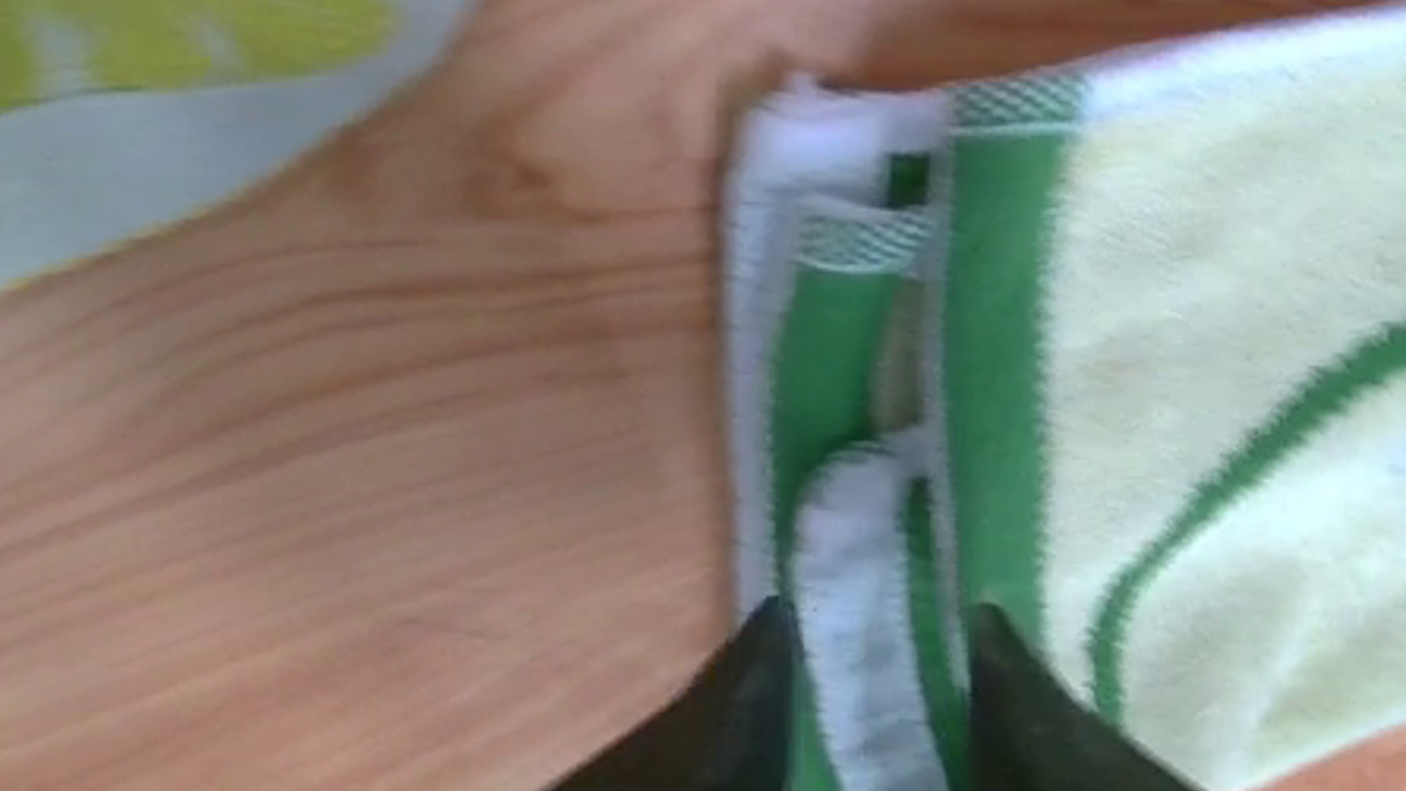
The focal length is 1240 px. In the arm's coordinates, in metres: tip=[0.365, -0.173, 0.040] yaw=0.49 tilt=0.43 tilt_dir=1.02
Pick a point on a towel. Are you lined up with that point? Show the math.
Towel: at (1366, 363)
Where the gripper would land: (840, 567)
Offset right in the image ≈ 0.080 m
Offset up in the image ≈ 0.014 m
Image right, in the arm's axes = (cos(yaw), sin(yaw)) = (cos(0.49), sin(0.49)) = (0.882, 0.471)
Image up, in the arm's axes = (-sin(yaw), cos(yaw)) = (-0.471, 0.882)
Move = offset right × image right + offset up × image up = 0.080 × (0.882, 0.471) + 0.014 × (-0.471, 0.882) = (0.064, 0.050) m
Goal = tip + move = (0.365, -0.173) + (0.064, 0.050) = (0.429, -0.123) m
Distance to move = √(0.064² + 0.050²) = 0.081 m
Lined up (within 0.02 m)? 0.081 ≥ 0.02, so no
